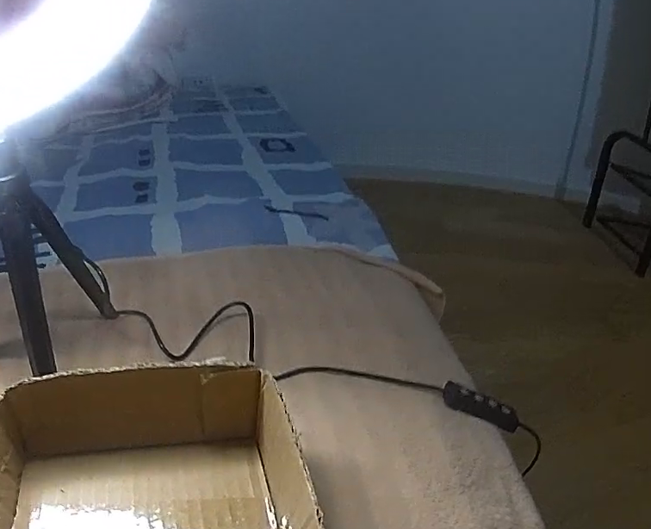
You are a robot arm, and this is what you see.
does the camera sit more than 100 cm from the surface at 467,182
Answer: Yes.
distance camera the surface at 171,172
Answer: 79.2 cm.
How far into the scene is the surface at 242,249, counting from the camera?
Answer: 56.1 cm.
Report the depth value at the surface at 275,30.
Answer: 150.2 cm.
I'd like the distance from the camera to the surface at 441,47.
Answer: 162.9 cm.
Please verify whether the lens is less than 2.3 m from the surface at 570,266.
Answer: Yes.
